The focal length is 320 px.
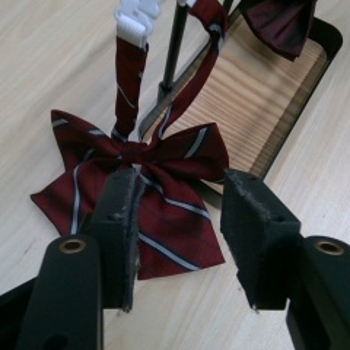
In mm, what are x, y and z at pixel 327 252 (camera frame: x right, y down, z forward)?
(33, 17, 71)

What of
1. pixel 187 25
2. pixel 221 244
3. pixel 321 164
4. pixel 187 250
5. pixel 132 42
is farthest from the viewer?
pixel 187 25

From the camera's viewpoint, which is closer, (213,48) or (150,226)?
(213,48)

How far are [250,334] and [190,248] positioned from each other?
72 millimetres

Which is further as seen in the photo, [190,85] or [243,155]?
[243,155]

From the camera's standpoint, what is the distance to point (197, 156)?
20.5 centimetres

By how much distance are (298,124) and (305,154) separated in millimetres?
29

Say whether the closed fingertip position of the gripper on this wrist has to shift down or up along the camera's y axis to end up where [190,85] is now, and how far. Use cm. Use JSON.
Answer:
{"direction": "up", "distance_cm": 5.8}

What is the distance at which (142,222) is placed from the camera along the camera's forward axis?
0.231m

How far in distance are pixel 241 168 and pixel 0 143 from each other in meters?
0.200

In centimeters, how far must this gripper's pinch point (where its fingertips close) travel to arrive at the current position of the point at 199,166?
10.3

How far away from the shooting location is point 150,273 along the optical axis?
0.225 metres

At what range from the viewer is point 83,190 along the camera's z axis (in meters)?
0.237

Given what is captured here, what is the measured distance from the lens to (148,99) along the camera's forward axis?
285mm

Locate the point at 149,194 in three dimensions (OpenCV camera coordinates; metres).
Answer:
(-0.020, 0.015, 0.237)

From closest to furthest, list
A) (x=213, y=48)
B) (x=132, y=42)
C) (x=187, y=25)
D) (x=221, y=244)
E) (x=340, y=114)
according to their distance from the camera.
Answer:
1. (x=132, y=42)
2. (x=213, y=48)
3. (x=221, y=244)
4. (x=340, y=114)
5. (x=187, y=25)

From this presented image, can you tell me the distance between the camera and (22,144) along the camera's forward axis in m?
0.257

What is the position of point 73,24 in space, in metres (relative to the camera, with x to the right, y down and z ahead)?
(-0.101, -0.151, 0.308)

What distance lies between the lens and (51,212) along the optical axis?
230 millimetres

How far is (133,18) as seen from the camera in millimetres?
113

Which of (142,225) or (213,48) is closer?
(213,48)

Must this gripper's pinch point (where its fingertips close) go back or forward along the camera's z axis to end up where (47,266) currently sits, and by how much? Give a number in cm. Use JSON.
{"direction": "back", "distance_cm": 5.1}

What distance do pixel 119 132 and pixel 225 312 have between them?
5.78 inches

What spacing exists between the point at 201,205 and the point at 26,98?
181 mm

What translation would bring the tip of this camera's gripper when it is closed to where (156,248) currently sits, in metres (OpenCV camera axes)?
(-0.015, 0.045, 0.111)

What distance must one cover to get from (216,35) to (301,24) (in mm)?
144

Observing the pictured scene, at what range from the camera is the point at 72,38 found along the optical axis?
30.2 centimetres
